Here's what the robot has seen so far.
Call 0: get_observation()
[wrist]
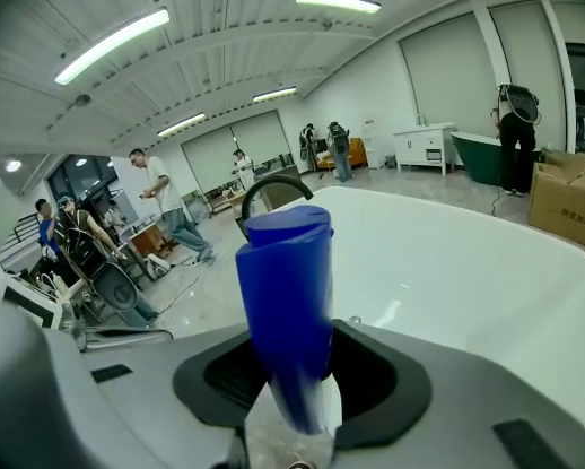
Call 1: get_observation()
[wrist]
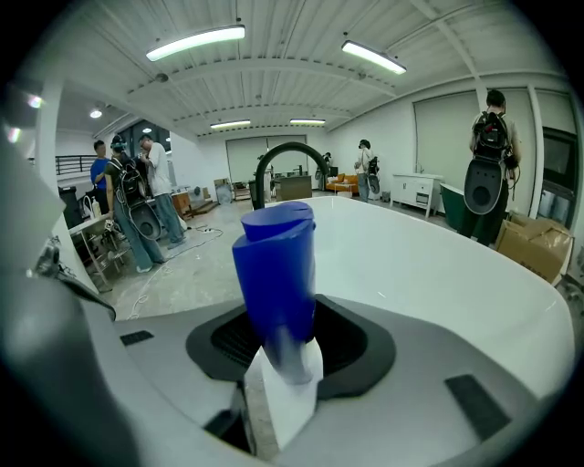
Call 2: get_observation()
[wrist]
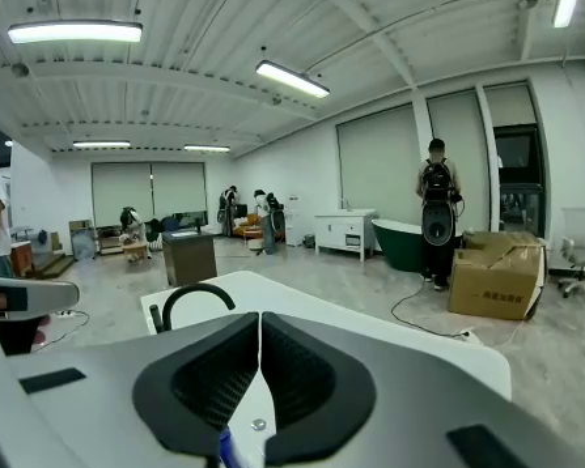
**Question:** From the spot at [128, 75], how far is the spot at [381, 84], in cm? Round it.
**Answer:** around 363 centimetres

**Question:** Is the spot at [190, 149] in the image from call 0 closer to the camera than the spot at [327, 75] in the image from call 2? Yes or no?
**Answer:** no

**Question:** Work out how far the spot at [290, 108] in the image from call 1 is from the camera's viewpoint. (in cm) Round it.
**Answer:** around 333 centimetres

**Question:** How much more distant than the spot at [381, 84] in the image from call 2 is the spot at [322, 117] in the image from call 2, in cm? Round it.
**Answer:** around 91 centimetres

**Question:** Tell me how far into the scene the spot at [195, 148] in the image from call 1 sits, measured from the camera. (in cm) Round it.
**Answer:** around 435 centimetres

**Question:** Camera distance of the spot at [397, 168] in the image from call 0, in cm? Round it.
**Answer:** around 294 centimetres

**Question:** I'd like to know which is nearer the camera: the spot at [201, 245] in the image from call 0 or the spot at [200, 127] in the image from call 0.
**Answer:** the spot at [201, 245] in the image from call 0

